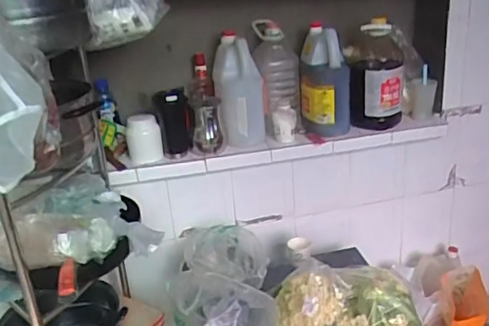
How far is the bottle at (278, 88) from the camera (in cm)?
155.0
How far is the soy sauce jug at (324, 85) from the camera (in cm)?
152.5
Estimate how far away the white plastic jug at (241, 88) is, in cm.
152.4
